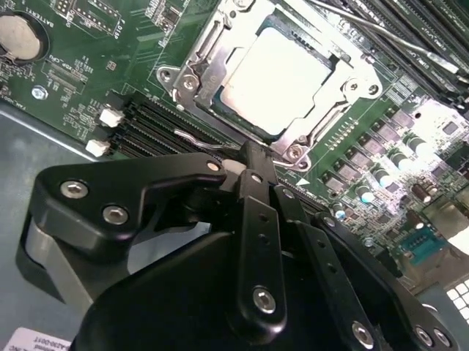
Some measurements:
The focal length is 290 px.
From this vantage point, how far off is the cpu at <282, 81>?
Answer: About 14.6 cm
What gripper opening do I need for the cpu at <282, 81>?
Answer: About 4.4 cm
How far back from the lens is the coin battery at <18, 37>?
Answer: About 13.9 cm
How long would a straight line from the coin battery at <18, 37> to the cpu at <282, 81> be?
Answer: About 13.0 cm
